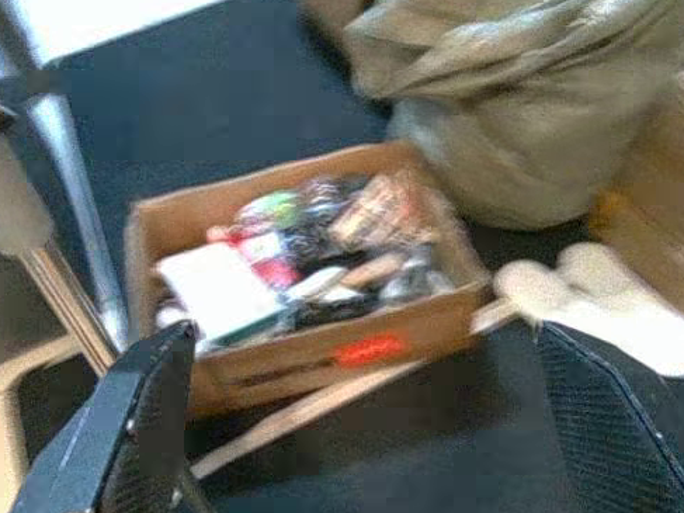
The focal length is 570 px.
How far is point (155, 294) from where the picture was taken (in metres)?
0.88

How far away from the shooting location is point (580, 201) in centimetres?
97.9

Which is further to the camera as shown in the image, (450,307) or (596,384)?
(450,307)

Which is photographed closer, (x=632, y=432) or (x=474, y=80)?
(x=632, y=432)

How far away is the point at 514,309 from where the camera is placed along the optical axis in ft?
3.18

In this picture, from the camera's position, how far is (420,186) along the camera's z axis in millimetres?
976

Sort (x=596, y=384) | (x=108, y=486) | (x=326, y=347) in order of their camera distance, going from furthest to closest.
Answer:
(x=326, y=347), (x=596, y=384), (x=108, y=486)

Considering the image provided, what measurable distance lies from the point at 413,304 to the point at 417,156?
341 mm

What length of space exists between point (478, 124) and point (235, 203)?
1.410 ft

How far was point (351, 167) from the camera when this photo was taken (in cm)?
101.5

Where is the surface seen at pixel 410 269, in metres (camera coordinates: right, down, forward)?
(0.109, 0.021, 0.926)

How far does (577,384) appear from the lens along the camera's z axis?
99 millimetres

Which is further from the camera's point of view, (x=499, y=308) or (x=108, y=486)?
(x=499, y=308)

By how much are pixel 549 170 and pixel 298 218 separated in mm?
416

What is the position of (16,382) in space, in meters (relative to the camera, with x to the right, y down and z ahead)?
(-0.550, 0.213, 0.935)

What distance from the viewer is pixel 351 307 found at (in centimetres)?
88.7

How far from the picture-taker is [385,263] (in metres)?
0.93

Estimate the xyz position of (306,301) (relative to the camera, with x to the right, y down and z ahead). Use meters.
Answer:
(-0.055, 0.070, 0.883)

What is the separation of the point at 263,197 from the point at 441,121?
33.3cm

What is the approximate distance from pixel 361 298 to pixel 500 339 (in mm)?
239

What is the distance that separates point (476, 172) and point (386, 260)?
0.760 feet

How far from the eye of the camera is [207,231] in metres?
1.00

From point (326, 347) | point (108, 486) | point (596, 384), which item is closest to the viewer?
point (108, 486)
